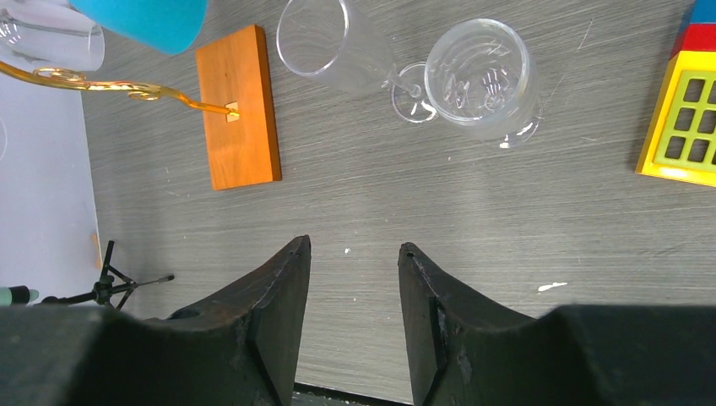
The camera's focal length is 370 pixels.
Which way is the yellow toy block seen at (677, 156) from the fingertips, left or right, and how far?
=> 251 mm to the right.
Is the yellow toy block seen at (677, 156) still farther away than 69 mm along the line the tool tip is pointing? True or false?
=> True.
